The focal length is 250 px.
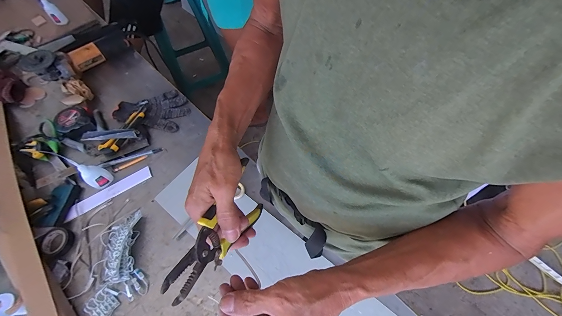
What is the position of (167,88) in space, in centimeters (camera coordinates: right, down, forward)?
(-33.0, -20.2, 73.1)

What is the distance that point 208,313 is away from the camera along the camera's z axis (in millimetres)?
462

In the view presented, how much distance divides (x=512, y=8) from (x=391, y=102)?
0.088 meters

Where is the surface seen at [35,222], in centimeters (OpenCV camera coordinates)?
(-52.9, 14.0, 54.0)

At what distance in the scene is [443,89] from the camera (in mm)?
175

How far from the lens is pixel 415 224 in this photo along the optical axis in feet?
1.044

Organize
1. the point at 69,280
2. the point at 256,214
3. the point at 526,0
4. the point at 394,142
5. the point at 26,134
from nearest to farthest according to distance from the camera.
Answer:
the point at 526,0 < the point at 394,142 < the point at 256,214 < the point at 69,280 < the point at 26,134

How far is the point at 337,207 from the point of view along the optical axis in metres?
0.307

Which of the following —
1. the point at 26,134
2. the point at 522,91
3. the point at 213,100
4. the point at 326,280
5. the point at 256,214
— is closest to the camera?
the point at 522,91

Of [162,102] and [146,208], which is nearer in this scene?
[146,208]

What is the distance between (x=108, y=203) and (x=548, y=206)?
72.3 centimetres

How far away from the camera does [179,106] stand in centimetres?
69.9

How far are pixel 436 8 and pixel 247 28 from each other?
0.290 metres

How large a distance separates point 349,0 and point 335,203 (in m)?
0.213

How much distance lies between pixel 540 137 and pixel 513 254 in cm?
18.4

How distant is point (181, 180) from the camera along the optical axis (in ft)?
1.964

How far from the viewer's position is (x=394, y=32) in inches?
6.78

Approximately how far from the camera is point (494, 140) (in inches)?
7.11

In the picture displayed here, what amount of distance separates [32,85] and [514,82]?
1117 mm

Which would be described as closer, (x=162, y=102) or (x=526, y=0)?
(x=526, y=0)

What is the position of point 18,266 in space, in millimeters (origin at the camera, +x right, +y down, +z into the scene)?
(-497, 206, 474)

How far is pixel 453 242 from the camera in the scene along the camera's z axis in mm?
283

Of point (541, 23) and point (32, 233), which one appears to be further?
point (32, 233)
